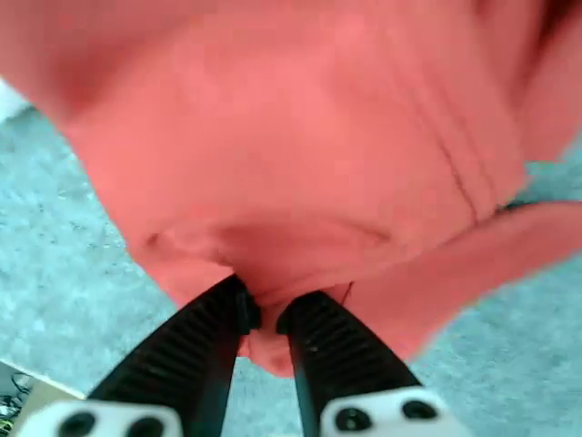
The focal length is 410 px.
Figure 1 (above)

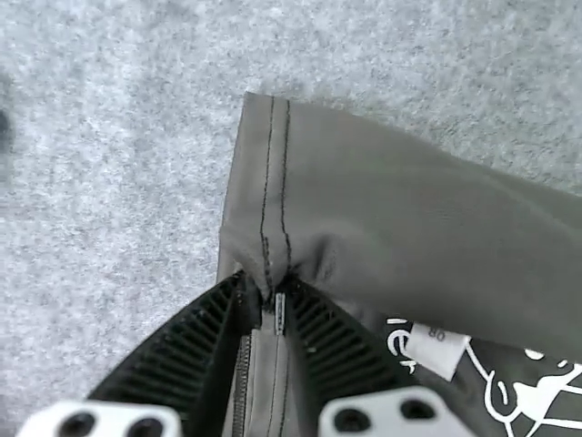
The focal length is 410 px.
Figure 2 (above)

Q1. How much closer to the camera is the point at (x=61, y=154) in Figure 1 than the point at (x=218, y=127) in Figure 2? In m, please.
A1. 0.037 m.

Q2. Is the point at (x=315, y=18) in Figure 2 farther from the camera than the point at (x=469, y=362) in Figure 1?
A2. No.

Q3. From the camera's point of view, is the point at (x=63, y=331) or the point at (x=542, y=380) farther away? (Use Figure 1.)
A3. The point at (x=542, y=380).

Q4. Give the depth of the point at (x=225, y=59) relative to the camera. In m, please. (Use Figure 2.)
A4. 0.175 m.

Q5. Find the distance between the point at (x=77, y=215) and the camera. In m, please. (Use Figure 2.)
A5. 0.187 m.

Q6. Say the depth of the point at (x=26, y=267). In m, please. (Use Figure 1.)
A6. 0.170 m.

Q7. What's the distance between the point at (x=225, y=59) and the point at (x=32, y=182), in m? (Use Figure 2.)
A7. 0.101 m.

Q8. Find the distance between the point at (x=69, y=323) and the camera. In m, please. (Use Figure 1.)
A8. 0.186 m.

